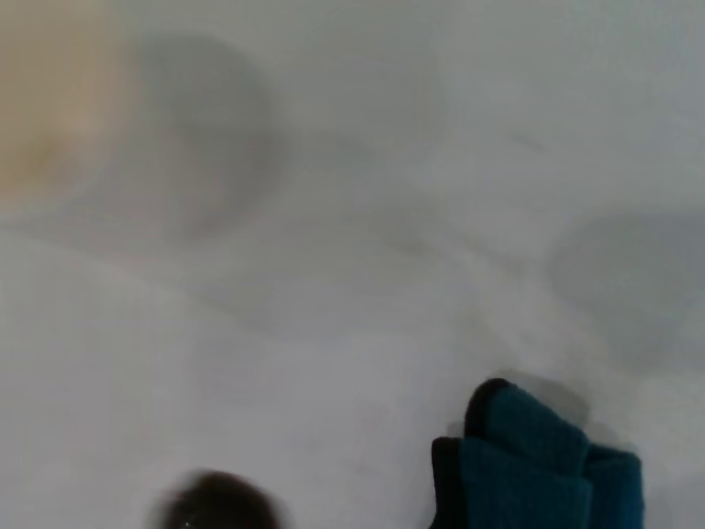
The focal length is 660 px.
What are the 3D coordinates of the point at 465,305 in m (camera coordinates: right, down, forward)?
(0.037, 0.014, 0.234)

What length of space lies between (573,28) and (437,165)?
7.2 centimetres

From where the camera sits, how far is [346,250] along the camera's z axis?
0.762ft

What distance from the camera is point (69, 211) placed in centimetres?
23.8

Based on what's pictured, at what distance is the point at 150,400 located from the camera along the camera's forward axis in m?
0.224

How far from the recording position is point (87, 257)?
23.4 centimetres

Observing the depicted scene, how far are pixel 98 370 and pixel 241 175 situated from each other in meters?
0.082

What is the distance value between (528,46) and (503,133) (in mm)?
34

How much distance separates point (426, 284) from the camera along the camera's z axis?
234 mm

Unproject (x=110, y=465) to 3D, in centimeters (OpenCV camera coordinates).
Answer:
(-8.3, 6.6, 22.4)

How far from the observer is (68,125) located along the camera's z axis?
0.791ft

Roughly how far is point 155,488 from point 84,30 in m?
0.163

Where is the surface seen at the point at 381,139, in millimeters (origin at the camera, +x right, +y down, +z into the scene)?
(8, -46, 240)

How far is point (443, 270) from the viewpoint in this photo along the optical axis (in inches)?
9.26

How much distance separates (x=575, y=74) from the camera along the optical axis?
245 millimetres

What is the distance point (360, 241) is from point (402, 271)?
0.059 ft

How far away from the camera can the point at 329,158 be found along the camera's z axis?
0.782 feet

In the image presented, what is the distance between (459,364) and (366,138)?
8.7cm
